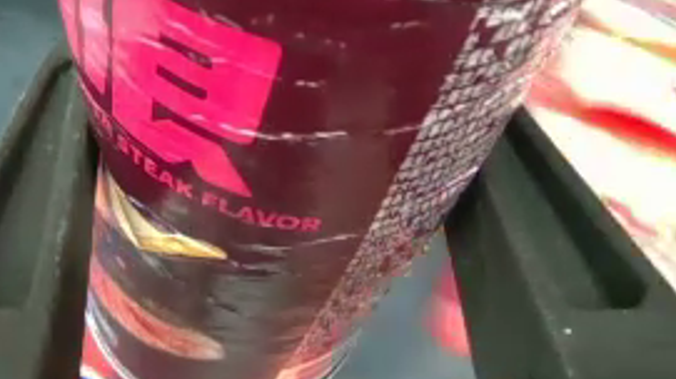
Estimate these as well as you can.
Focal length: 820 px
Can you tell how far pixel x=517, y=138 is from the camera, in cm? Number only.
11.2
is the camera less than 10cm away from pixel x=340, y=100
yes
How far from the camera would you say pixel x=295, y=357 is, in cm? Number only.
12.5
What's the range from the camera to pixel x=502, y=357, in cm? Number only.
9.8
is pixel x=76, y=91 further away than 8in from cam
no
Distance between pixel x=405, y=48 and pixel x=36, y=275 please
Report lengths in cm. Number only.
4.4
